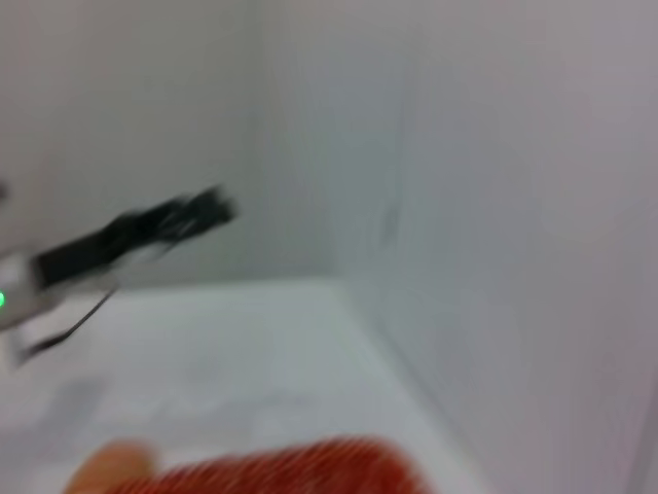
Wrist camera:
point (x=546, y=331) vs point (x=642, y=216) depth delta (millimetres): 87
point (x=373, y=45) distance to camera (millimetres): 739
point (x=642, y=216) → point (x=239, y=121) length (millimetres): 868
depth at point (x=634, y=248) (millimetres): 373
3D dist point (x=7, y=89) to point (x=634, y=248) (millimetres): 973
point (x=239, y=121) camera range (millimetres): 1131
3D distance between point (x=546, y=331) and point (x=373, y=45) (millimetres): 428
